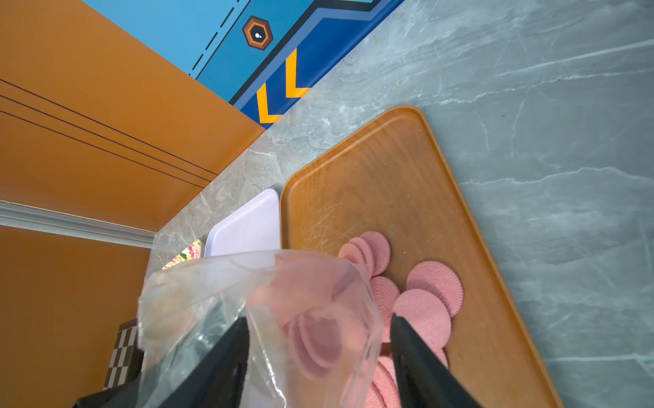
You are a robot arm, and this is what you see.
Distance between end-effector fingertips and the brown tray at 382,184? 186 millimeters
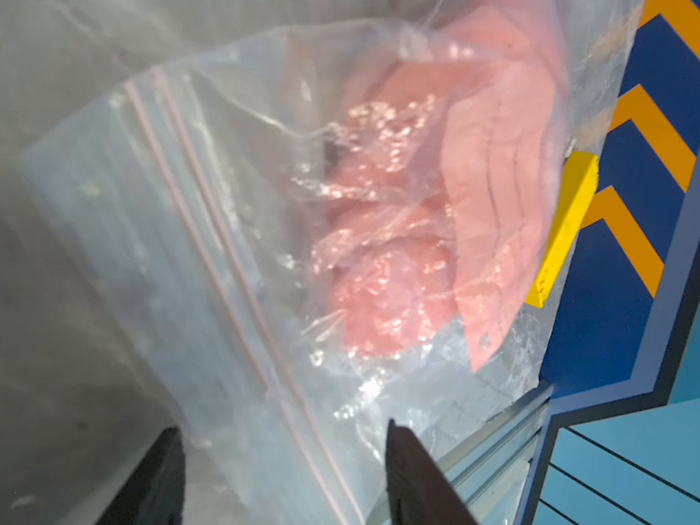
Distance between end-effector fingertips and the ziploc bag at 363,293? 38 millimeters
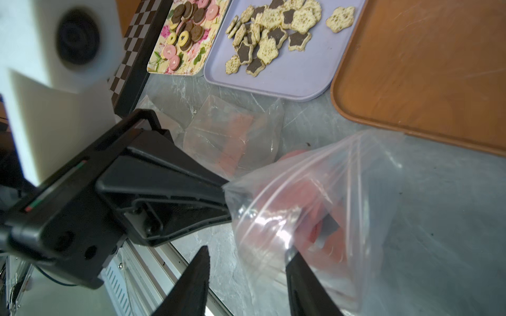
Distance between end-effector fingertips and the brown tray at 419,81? 202 millimeters
